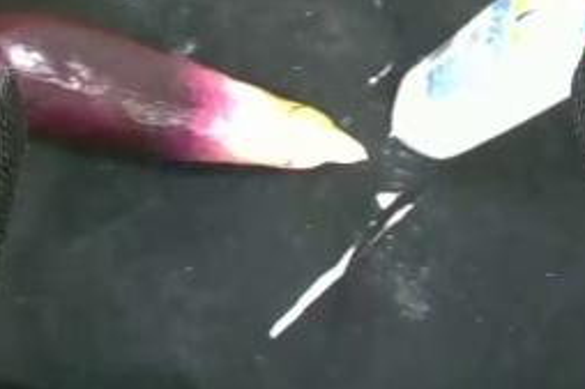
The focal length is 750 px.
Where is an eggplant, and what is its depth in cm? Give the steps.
Location: (116, 95)
Edges: (148, 153), (178, 57)
Size in pixels = sqrt((178 - 148)^2 + (153 - 57)^2) = 101 px
Real size: about 4.0 cm
Depth = focal length * real size / size in pixels = 750 * 4.0 / 101 = 29.7 cm
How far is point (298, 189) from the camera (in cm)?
32.6
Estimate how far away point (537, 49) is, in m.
0.255
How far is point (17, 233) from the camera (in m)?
0.287
